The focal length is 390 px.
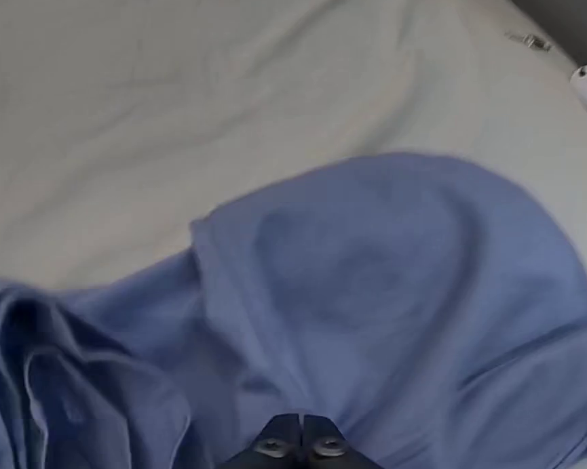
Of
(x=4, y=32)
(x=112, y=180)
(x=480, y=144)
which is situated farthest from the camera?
(x=480, y=144)

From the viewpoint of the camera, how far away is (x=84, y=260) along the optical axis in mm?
158

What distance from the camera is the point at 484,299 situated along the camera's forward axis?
0.564 feet

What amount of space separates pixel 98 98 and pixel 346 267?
0.168m

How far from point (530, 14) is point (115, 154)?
2.542ft

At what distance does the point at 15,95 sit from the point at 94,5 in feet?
0.377

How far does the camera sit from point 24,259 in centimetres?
15.0

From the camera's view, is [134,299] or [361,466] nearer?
[361,466]

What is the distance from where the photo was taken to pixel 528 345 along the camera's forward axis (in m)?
0.173

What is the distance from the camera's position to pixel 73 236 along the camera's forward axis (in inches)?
6.34

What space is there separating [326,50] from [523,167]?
197 mm

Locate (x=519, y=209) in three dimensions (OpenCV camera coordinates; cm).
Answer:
(13.3, -1.6, 20.2)

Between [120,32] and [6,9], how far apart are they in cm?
11.5

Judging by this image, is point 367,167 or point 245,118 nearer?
point 367,167

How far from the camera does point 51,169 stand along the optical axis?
0.553 ft

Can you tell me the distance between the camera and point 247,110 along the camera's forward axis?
0.742ft

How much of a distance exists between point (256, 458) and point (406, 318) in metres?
0.107

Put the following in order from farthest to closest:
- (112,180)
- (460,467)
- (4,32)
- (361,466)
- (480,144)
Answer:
(480,144) > (4,32) > (112,180) > (460,467) > (361,466)

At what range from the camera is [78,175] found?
0.568 feet

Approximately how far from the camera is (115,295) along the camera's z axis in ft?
0.461

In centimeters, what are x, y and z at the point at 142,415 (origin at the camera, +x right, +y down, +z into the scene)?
(-5.7, 6.8, 12.8)

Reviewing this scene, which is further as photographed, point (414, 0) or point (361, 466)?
point (414, 0)

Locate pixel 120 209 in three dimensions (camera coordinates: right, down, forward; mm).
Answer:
(-83, -13, 174)
